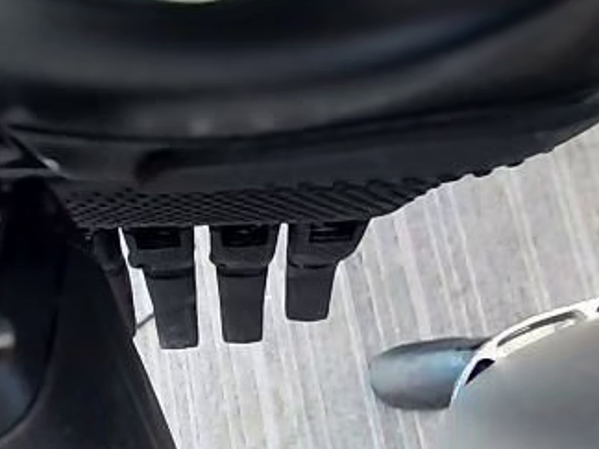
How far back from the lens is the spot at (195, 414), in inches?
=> That's 21.8 in.
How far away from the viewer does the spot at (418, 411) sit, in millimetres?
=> Estimated at 554 mm.
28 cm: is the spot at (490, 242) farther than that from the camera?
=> yep
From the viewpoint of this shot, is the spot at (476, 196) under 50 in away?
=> yep
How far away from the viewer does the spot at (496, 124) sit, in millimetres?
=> 74 mm, roughly.
